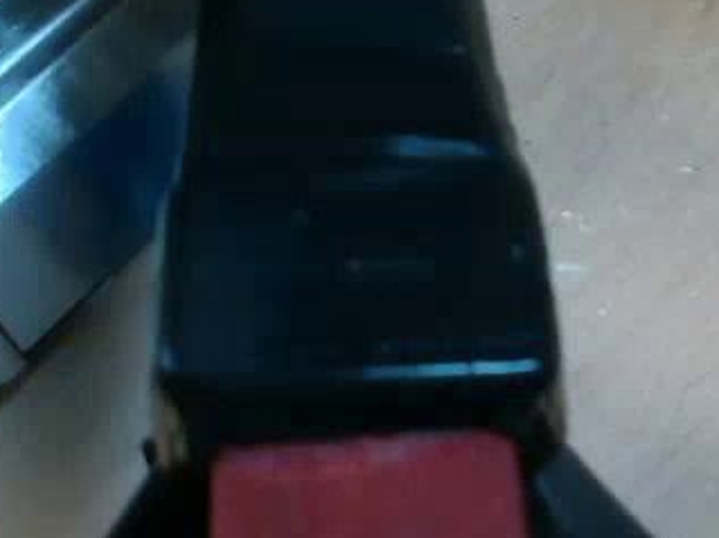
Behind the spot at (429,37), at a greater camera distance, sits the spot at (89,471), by 15.2cm.
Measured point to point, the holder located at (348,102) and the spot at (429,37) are 0.9cm apart.
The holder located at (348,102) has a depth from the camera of 9.6cm.
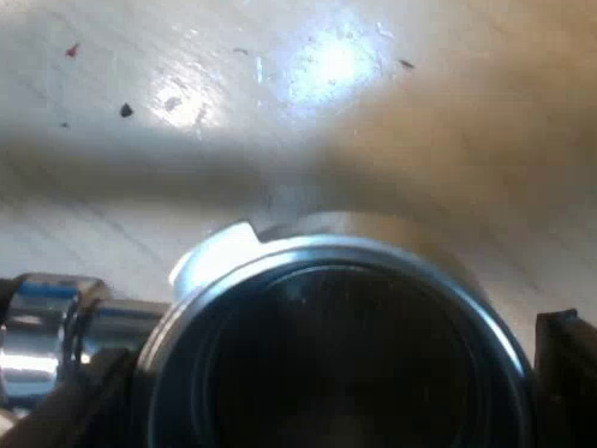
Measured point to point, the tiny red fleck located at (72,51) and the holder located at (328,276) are 13.2cm apart.
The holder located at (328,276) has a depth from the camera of 12.8cm.
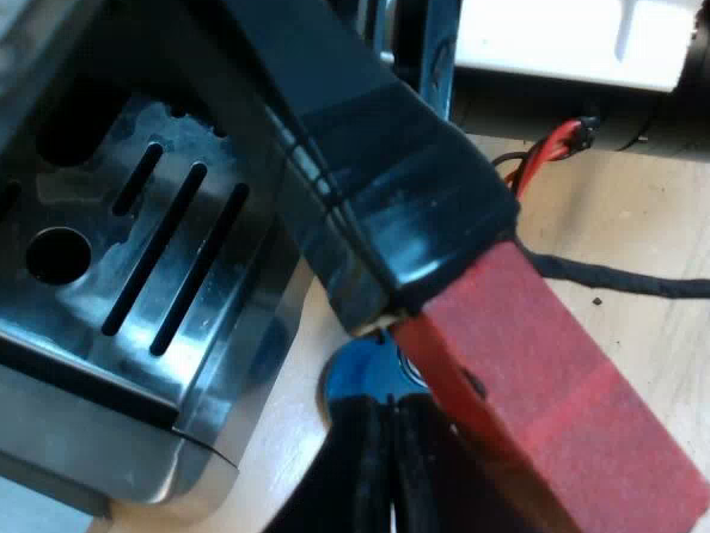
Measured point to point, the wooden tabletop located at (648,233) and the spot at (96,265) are 25.2cm apart.
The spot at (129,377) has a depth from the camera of 22.1cm.
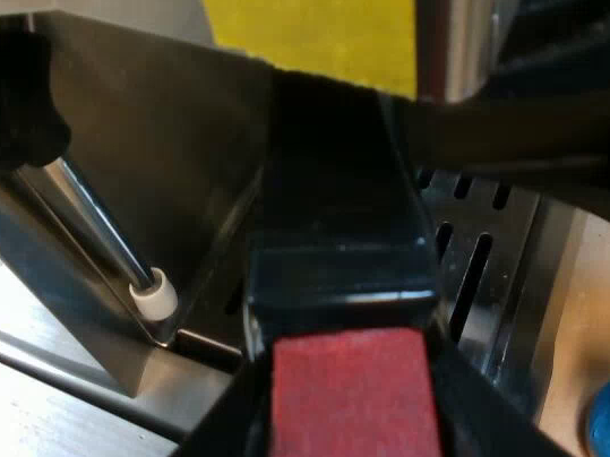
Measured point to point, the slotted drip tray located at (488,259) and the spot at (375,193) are 17.0cm apart.
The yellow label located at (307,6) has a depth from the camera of 6.0cm.
